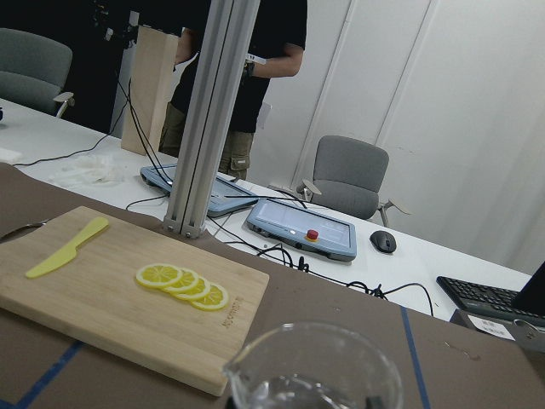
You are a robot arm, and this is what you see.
What distance is point 365,309 from the camera at?

About 67.7 cm.

Estimate the distance between the camera and point 498,74.

About 223.3 cm.

Not the pixel distance, the real one: how far is point 176,304 from point 368,251?

About 78.7 cm.

Give the 3D distance separating point 498,74 and point 480,273.

About 147.7 cm.

Need depth of point 480,273 from the camera.

About 128.9 cm.

